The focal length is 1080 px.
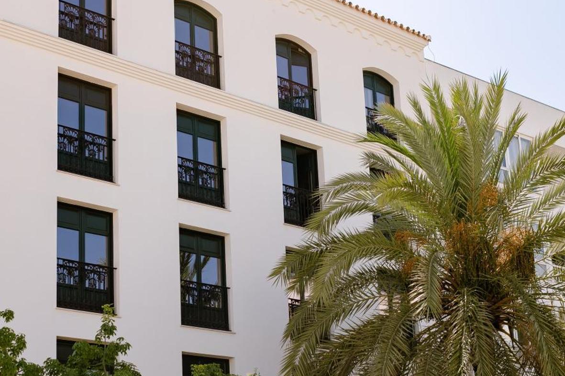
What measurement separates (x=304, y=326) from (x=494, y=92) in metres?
5.67

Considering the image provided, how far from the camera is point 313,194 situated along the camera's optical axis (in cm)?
2375

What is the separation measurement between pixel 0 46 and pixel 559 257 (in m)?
11.1

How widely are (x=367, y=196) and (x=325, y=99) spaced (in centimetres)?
607

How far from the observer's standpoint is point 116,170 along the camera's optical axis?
2156 centimetres

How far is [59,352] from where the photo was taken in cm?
1974

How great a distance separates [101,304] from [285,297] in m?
4.81

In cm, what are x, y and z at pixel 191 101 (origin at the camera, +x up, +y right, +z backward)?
(190, -199, -2343)

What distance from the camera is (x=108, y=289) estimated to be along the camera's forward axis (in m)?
20.8

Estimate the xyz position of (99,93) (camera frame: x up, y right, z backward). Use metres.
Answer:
(1.96, -3.78, -22.12)

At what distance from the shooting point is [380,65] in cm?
2823

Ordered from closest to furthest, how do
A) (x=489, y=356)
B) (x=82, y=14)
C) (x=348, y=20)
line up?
1. (x=489, y=356)
2. (x=82, y=14)
3. (x=348, y=20)

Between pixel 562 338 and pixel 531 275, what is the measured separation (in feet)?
5.29

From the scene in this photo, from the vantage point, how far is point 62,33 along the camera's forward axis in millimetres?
21801

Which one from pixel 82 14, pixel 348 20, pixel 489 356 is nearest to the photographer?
pixel 489 356

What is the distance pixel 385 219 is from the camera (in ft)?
68.1

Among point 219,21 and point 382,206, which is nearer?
point 382,206

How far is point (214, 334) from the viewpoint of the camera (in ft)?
72.7

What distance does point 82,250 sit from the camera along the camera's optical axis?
68.0 feet

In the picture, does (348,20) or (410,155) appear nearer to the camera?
(410,155)

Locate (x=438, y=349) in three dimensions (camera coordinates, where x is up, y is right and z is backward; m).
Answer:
(-2.72, 2.64, -18.50)

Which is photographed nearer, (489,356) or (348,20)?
(489,356)

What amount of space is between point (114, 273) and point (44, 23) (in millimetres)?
5197
